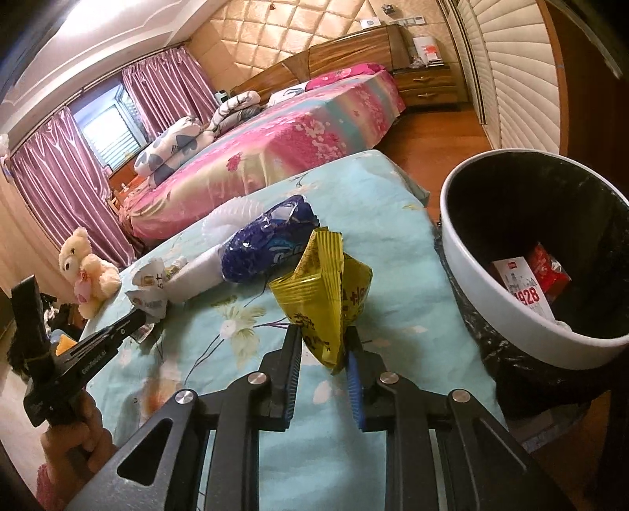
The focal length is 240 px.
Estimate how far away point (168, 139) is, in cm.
114.2
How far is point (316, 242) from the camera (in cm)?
10.6
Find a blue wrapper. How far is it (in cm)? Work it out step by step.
Pixel: (278, 235)
Edges: (255, 219), (279, 263)
Size in the image = √((279 - 255)² + (263 - 219)²) = 50 px
Real size ≈ 3.8 cm
Distance = focal length · real size / size in the image = 240 · 3.8 / 50 = 18.2 cm
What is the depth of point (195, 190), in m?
0.734
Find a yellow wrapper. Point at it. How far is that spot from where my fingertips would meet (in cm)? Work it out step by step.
Where the fingertips would meet: at (321, 338), depth ≈ 12.9 cm
Yellow wrapper: at (322, 297), depth ≈ 10.1 cm
Forward = object depth - fingertip depth = 10.1 - 12.9 = -2.8 cm
Right of the fingertips ≈ 0.0 cm
Down from the fingertips ≈ -2.6 cm
Distance = √(forward² + right² + down²) = √((-2.8)² + 0.0² + (-2.6)²) = 3.8 cm
